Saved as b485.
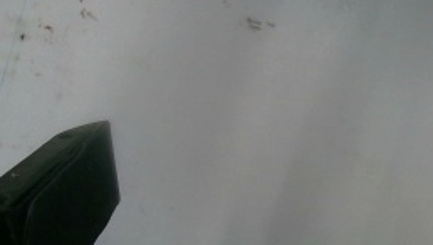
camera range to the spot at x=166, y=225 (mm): 207
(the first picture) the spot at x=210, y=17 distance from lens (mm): 208
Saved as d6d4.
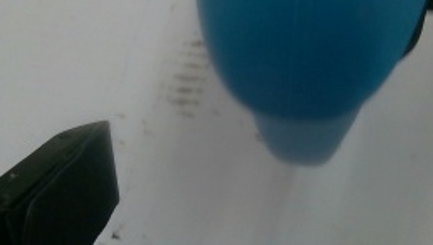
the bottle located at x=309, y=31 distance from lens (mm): 73
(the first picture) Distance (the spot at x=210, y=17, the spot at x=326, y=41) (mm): 66
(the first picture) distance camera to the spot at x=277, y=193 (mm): 197
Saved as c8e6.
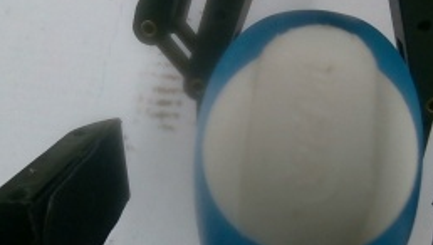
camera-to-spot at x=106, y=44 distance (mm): 344
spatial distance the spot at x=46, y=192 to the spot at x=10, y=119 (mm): 323
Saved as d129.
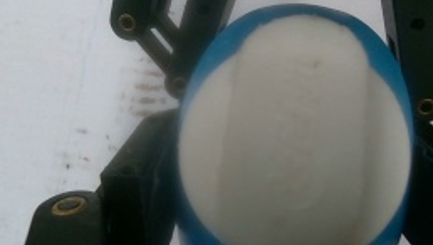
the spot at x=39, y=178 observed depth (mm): 321
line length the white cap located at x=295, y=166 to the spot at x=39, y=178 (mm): 303
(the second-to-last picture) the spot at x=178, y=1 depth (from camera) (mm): 112
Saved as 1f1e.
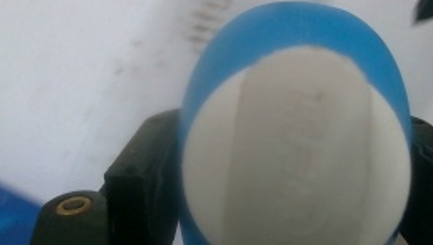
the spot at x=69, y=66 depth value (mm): 358
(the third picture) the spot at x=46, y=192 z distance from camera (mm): 70
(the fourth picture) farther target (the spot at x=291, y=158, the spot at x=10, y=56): spot at x=10, y=56
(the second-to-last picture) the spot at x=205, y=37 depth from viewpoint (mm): 88
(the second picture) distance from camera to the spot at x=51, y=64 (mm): 361
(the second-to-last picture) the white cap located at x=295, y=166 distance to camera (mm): 69
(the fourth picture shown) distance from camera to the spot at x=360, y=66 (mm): 70
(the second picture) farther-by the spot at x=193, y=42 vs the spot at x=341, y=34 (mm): 265
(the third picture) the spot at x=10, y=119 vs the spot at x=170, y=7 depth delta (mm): 242
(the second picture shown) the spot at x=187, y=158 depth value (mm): 312
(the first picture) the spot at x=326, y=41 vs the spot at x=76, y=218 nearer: spot at x=76, y=218
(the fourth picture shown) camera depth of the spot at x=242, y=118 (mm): 71
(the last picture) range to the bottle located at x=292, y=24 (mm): 81
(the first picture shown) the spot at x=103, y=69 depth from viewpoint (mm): 217
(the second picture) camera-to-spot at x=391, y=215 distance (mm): 270
